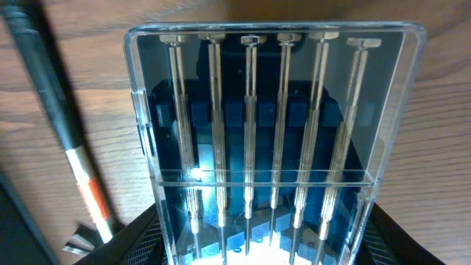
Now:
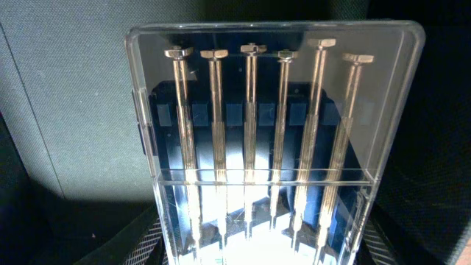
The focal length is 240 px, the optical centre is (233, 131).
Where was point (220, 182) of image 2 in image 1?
moved
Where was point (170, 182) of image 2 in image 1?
moved
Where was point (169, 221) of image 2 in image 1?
moved
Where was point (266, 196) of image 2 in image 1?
moved
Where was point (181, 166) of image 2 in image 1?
moved
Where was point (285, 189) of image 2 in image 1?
moved
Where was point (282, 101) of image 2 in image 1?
moved
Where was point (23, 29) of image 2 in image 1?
out of view
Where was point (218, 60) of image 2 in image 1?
moved
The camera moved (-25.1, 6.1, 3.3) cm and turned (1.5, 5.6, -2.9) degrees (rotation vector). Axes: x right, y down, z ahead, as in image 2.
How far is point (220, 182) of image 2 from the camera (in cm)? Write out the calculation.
Match in image 1: it moved, so can't triangulate
Depth by eye ≈ 7.6 cm
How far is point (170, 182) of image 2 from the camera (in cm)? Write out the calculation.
Match in image 1: it moved, so can't triangulate
Depth by eye ≈ 7.5 cm
